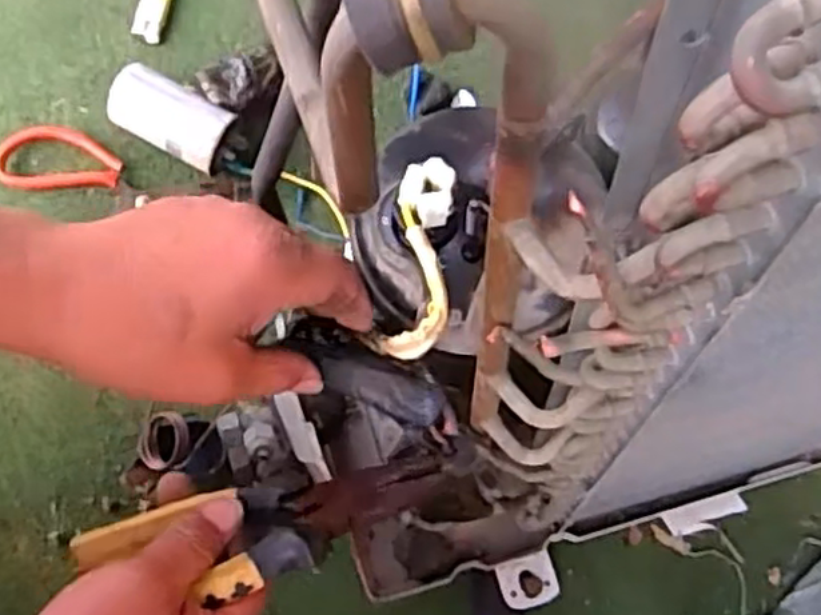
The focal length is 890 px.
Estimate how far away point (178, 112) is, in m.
0.68
